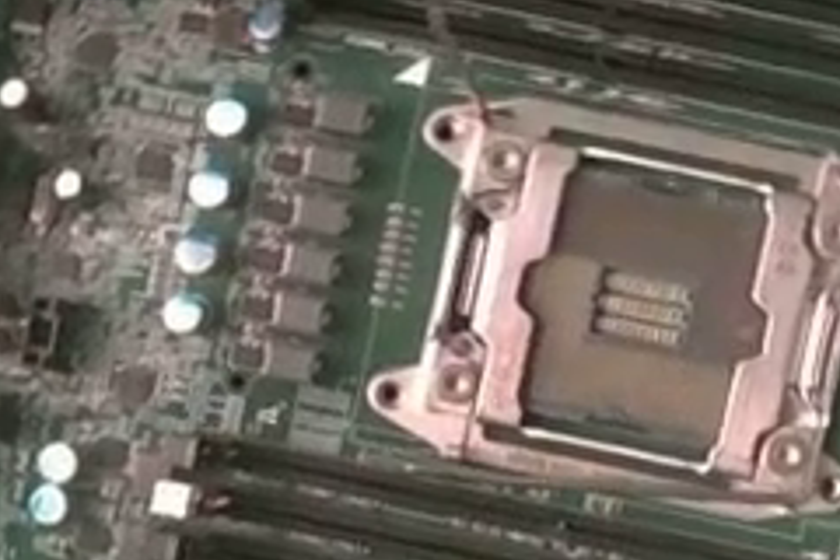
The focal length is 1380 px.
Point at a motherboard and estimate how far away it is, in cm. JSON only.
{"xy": [554, 348], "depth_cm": 28.8}
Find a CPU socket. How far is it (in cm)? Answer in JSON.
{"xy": [649, 288], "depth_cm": 28.6}
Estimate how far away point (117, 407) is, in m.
0.295
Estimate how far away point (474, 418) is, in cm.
29.0
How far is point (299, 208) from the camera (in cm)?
28.5
